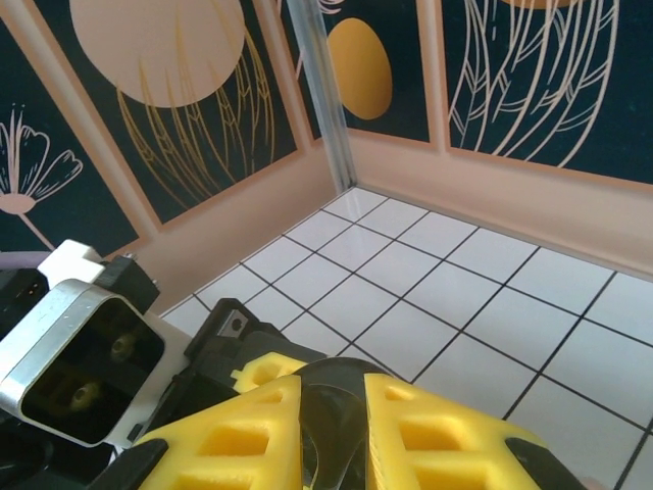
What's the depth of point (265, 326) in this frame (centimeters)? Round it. About 21 cm from the camera.
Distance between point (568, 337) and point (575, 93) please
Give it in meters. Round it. They're about 0.29 m apart.
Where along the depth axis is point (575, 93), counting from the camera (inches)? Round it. 19 in from the camera.
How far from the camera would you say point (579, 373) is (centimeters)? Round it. Maybe 43 cm.
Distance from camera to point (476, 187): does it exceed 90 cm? nope
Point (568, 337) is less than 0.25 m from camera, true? nope
